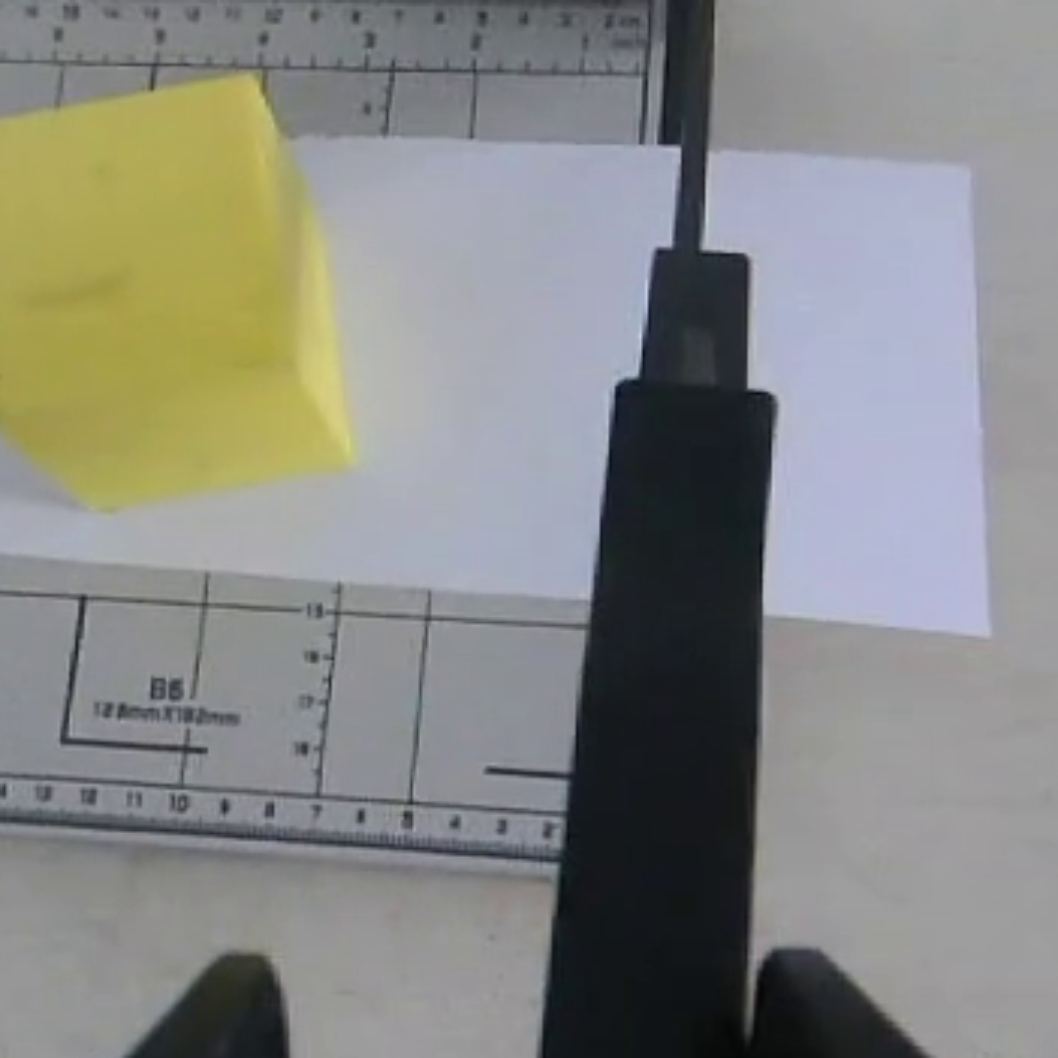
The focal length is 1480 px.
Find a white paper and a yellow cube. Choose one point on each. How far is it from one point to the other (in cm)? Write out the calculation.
White paper: pixel (830, 393), depth ~ 33.9 cm
Yellow cube: pixel (152, 287), depth ~ 28.1 cm
Difference across the image ~ 14.0 cm
Depth difference = 33.9 - 28.1 = 5.8 cm
Distance = sqrt(difference across the image**2 + depth difference**2) = sqrt(14.0**2 + 5.8**2) = 15.2 cm
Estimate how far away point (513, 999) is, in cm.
34.4
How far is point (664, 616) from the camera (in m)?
0.134
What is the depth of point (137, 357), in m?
0.279
